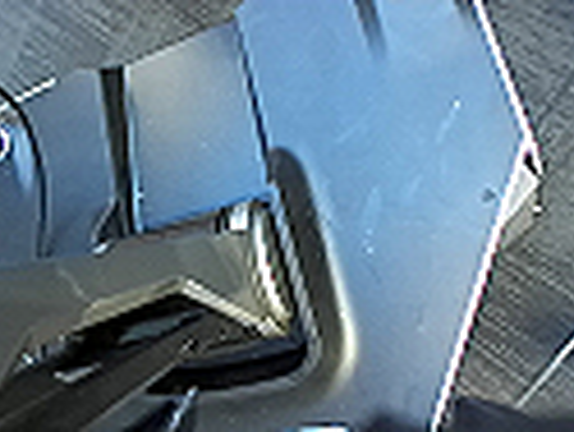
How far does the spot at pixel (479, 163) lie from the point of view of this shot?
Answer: approximately 38.2 centimeters
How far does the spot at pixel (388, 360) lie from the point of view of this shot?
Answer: approximately 37.3 centimeters
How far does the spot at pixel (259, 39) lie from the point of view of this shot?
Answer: approximately 45.0 centimeters
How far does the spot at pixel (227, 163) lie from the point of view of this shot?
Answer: approximately 46.8 centimeters
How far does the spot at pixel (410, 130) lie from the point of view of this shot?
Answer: approximately 40.0 centimeters
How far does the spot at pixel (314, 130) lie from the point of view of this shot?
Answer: approximately 42.1 centimeters
